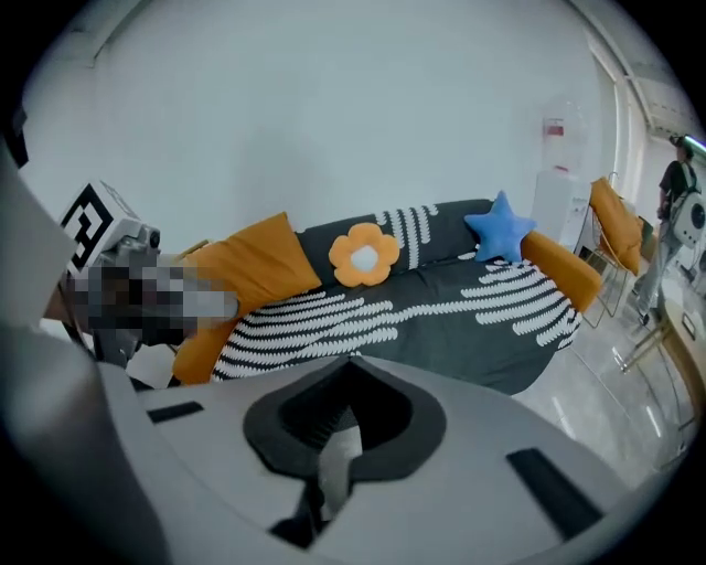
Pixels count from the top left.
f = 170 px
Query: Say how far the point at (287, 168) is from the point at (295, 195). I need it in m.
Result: 0.127 meters
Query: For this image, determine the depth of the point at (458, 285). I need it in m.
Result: 0.613 meters
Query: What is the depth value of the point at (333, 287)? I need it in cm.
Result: 79.7 centimeters
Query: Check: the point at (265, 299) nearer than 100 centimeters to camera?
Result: yes
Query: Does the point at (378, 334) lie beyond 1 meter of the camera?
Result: no
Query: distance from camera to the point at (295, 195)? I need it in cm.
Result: 68.9 centimeters
